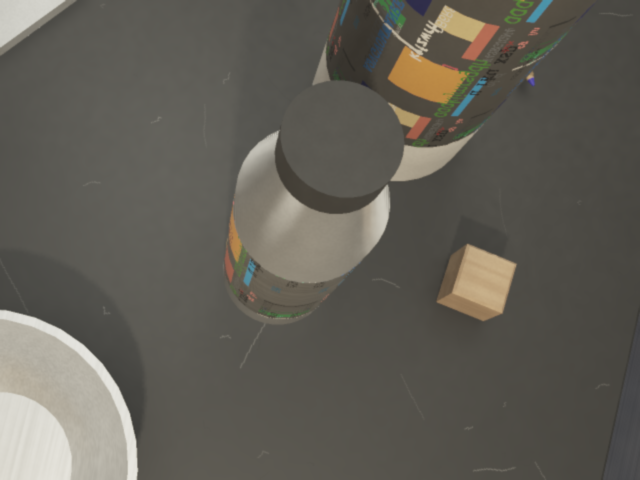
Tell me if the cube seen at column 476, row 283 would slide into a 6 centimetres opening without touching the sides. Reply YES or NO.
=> YES
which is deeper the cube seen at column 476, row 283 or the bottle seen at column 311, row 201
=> The cube
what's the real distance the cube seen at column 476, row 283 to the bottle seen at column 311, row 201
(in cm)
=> ~14.2 centimetres
